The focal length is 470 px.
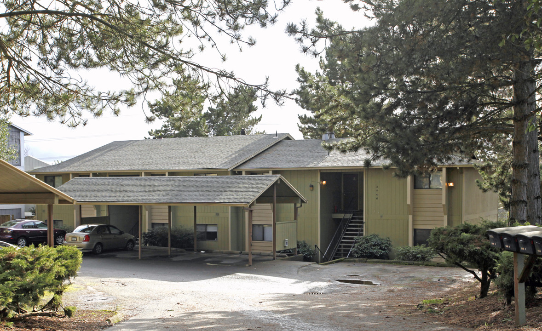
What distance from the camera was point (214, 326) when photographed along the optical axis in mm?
8344

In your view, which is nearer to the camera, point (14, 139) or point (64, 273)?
point (64, 273)

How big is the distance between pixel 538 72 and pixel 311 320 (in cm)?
780

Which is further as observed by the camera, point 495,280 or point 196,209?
point 196,209

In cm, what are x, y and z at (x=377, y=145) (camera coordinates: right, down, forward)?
(287, -55, 1270)

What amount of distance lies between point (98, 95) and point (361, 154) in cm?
1483

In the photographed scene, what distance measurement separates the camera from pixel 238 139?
30312 millimetres

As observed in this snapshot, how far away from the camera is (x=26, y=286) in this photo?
282 inches

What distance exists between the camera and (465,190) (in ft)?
71.1

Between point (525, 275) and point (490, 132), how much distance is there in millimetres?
7693

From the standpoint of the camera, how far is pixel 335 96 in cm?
1405

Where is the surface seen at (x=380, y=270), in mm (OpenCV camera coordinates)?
(4217, 4039, 18156)

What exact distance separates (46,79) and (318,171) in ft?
49.6

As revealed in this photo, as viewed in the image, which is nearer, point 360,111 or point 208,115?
point 360,111

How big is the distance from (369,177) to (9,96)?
53.2 ft

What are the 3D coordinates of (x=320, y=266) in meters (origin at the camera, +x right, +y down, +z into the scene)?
(2.01, 4.07, 18.95)

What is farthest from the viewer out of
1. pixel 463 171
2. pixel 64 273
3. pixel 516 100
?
pixel 463 171

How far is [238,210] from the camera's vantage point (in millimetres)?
26062

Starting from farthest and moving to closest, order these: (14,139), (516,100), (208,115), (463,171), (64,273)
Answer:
(14,139), (463,171), (208,115), (516,100), (64,273)

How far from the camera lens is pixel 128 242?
2416 cm

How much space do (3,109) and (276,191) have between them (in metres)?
11.5

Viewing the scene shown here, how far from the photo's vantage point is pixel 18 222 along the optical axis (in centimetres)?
2625

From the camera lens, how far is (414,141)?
11.7 metres
